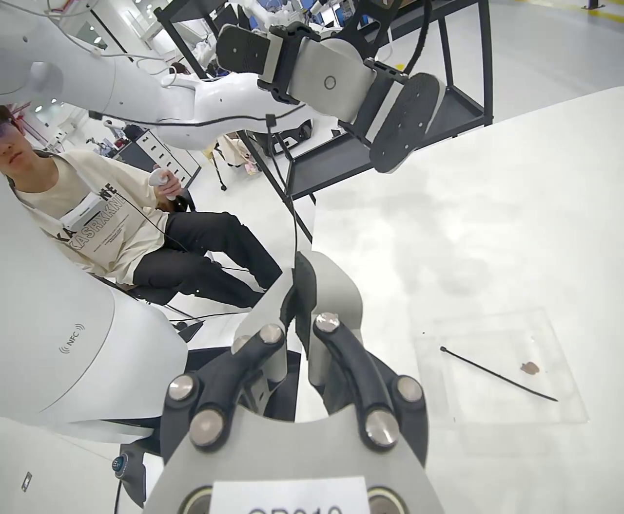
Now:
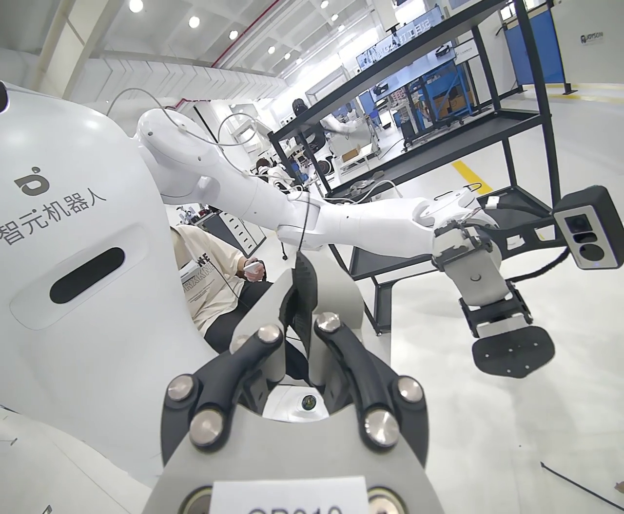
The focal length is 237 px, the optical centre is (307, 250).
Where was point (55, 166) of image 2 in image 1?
out of view
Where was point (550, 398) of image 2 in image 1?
[455, 282]
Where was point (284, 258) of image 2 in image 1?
[223, 188]
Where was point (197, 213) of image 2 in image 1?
[113, 145]
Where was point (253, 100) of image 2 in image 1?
out of view
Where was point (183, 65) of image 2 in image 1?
out of view
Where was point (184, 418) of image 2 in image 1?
on the gripper
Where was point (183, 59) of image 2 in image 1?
out of view
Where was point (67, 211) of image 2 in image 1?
out of view
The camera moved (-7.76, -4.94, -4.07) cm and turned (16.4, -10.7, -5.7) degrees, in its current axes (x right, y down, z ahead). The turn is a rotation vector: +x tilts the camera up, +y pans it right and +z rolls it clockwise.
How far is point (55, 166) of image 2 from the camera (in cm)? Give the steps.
Match in image 1: out of view, so can't triangulate
Depth by eye ~ 17.7 cm
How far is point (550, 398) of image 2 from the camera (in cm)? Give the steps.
Match in image 1: (455, 282)
Lens distortion: too large to triangulate
Depth by eye ~ 25.8 cm
